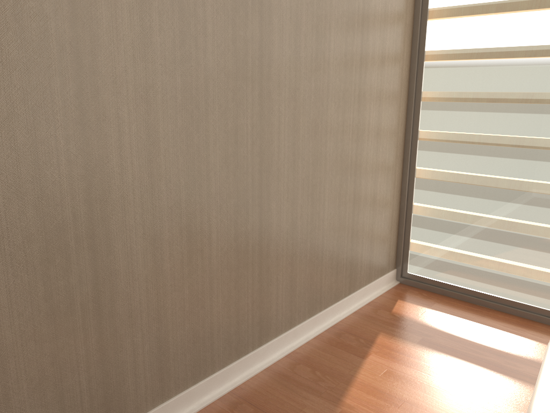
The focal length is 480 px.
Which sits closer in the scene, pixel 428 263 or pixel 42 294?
pixel 42 294

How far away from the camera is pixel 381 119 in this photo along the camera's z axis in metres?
3.54

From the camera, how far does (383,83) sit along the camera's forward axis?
3.47m

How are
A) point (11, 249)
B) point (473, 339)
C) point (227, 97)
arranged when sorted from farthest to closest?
point (473, 339), point (227, 97), point (11, 249)

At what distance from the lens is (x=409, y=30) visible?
365cm

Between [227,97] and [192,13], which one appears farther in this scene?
[227,97]

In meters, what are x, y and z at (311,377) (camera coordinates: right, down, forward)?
(0.21, 0.99, 2.76)

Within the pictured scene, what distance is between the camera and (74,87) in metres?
1.75

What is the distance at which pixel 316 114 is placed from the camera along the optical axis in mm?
2915

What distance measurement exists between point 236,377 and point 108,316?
3.23 ft

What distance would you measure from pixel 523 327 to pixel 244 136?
96.7 inches

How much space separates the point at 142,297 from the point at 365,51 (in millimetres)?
2179

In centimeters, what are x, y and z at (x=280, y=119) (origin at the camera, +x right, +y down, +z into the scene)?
(3, -49, 266)

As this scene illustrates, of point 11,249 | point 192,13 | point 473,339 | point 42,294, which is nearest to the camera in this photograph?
point 11,249

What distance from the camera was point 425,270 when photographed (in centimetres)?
400

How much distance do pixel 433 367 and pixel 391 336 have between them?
403 mm

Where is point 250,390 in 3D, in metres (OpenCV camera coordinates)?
(-0.14, 1.02, 2.63)

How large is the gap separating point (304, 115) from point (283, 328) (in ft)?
4.35

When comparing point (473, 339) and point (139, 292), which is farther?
point (473, 339)

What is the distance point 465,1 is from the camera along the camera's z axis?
3.43m

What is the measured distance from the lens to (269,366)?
2868mm

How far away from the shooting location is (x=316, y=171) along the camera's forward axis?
3009 mm

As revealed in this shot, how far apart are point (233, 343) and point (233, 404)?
32 cm
